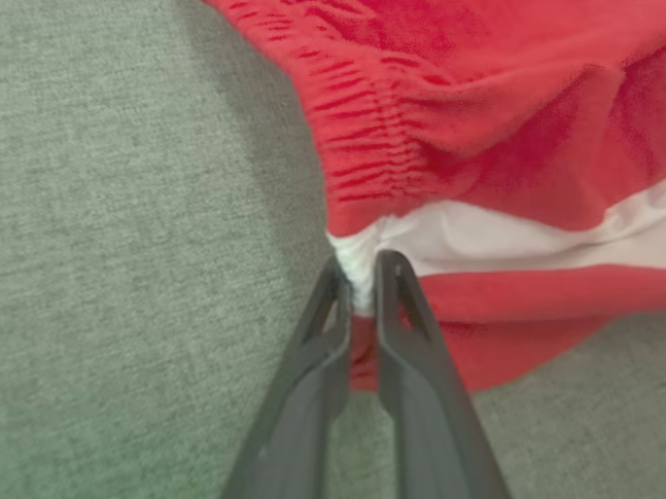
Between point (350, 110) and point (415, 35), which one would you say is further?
point (415, 35)

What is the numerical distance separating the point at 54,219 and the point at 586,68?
0.124 metres

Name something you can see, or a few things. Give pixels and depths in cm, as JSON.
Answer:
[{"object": "garment", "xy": [573, 16], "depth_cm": 13.3}]

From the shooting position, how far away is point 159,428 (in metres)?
0.100

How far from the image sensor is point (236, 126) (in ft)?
0.447

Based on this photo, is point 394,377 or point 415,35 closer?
point 394,377

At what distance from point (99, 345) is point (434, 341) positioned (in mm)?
71

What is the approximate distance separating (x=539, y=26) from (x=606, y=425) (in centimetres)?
10.6

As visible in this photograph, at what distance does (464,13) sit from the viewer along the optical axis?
135mm

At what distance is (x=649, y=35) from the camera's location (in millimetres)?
122

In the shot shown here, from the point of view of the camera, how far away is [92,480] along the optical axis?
0.309 feet

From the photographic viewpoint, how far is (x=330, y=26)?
13.0 centimetres

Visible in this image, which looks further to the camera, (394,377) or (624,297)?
(624,297)

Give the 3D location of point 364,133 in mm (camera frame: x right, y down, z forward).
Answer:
(7, -24, 102)

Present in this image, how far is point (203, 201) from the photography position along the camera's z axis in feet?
0.408

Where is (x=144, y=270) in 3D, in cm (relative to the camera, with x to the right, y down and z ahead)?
(-4.2, 0.5, 11.4)

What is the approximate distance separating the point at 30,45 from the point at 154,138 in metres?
0.049

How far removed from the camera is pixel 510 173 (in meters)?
0.114
